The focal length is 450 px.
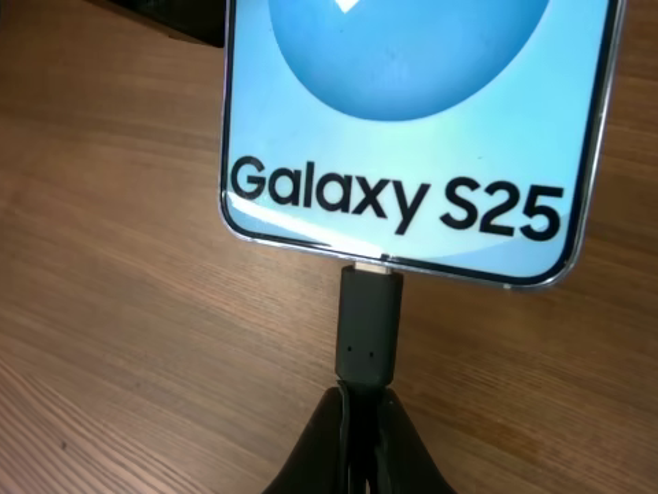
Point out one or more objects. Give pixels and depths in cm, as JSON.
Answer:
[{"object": "charger", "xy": [369, 323], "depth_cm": 8.9}, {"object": "phone", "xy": [414, 125], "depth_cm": 7.5}]

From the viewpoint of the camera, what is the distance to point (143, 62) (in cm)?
50.7

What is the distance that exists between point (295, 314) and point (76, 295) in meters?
0.227

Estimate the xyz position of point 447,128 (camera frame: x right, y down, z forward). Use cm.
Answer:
(2.0, -2.0, 7.3)

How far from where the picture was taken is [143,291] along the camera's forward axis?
0.414m

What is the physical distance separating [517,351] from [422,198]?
10.32 inches

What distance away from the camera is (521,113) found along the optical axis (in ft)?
0.223

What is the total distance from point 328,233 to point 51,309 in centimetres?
45.0

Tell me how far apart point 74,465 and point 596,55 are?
46.1 centimetres

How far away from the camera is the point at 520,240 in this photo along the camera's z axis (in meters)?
0.069

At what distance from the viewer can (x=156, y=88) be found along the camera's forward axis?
48.8cm

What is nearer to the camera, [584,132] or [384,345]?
[584,132]

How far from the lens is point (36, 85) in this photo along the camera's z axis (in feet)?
1.820

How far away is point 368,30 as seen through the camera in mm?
77

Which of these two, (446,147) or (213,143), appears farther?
(213,143)

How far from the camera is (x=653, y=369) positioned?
0.879 feet

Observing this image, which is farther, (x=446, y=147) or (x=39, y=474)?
(x=39, y=474)

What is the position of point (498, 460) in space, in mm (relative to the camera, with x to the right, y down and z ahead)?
(111, 140, 282)
